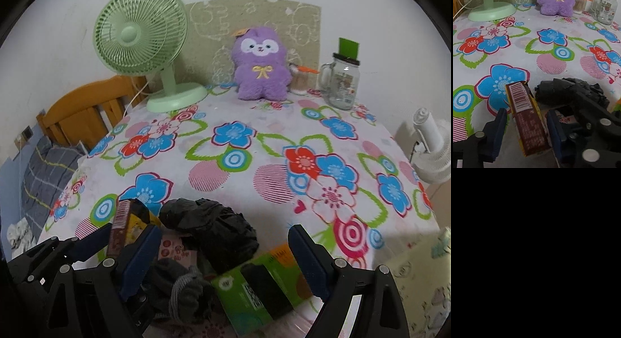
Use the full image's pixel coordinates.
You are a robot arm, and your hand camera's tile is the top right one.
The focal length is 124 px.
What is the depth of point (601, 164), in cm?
3.6
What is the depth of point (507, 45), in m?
0.248
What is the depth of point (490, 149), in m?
0.069
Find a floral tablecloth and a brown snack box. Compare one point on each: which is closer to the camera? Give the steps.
Floral tablecloth: pixel (488, 64), depth ≈ 21.0 cm
Brown snack box: pixel (528, 119), depth ≈ 10.0 cm
Compare the depths: 10.0 < 21.0
Closer to the camera: brown snack box
